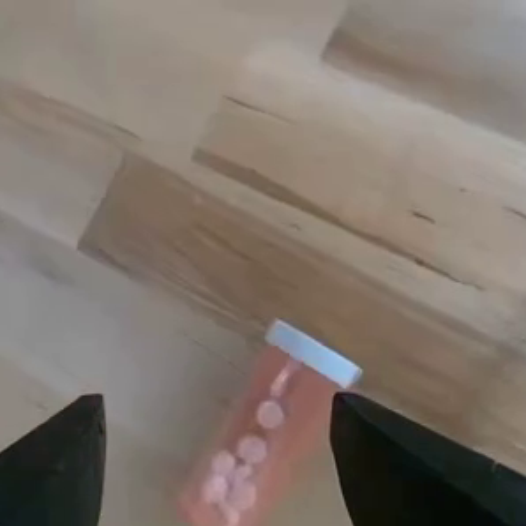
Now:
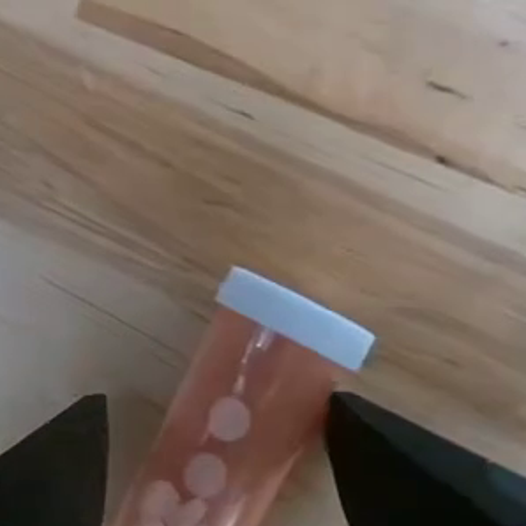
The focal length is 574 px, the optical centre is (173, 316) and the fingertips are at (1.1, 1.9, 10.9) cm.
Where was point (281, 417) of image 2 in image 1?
[304, 415]
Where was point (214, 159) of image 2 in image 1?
[274, 253]
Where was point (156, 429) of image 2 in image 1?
[222, 419]
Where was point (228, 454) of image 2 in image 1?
[268, 436]
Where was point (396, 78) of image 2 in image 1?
[393, 208]
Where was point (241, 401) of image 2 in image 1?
[277, 404]
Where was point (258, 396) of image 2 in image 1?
[289, 401]
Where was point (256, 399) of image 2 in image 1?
[288, 403]
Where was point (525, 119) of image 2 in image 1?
[475, 239]
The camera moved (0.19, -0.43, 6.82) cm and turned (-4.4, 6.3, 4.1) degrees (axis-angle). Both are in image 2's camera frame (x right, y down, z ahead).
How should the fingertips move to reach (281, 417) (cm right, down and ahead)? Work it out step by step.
Match in image 1: (304, 415)
Lens distortion: small
With the camera's turn undone = (304, 415) rotated by (4.4, -6.3, -4.1) degrees = (243, 362)
Disparity in y = 362 − 417 = -55 px
Pixels from centre = 362 − 316 = 46 px
Depth = (focal length × move down − pixels from centre × move ahead) / disparity = (574 × (-0.43) − 46 × 6.82) / (-55) = (-246.82 − 313.72) / (-55) = -560.54 / (-55) = 10.2 cm
Right of the camera = (x − centre x) × depth / focal length = (281 − 173) × 10.2 / 574 = 1.9 cm
Down from the camera = (y − centre y) × depth / focal length = (417 − 316) × 10.2 / 574 = 1.8 cm
From the fingertips = (right, down, depth) − fingertips = (1.9, 1.8, 10.2) − (1.1, 1.9, 10.9) = (0.8, -0.1, -0.7) cm
Between the fingers? yes
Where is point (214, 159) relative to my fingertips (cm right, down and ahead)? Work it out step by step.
Match in image 1: (274, 253)
Lens distortion: small
With the camera's turn undone = (274, 253) rotated by (4.4, -6.3, -4.1) degrees = (204, 204)
Disparity in y = 204 − 159 = 45 px
Pixels from centre = 204 − 316 = -112 px
Depth = (focal length × move down − pixels from centre × move ahead) / disparity = (574 × (-0.43) − (-112) × 6.82) / 45 = (-246.82 − (-763.84)) / 45 = 517.02 / 45 = 11.5 cm
Right of the camera = (x − centre x) × depth / focal length = (214 − 173) × 11.5 / 574 = 0.8 cm
Down from the camera = (y − centre y) × depth / focal length = (159 − 316) × 11.5 / 574 = -3.1 cm
From the fingertips = (right, down, depth) − fingertips = (0.8, -3.1, 11.5) − (1.1, 1.9, 10.9) = (-0.3, -5.0, 0.6) cm
Between the fingers? no
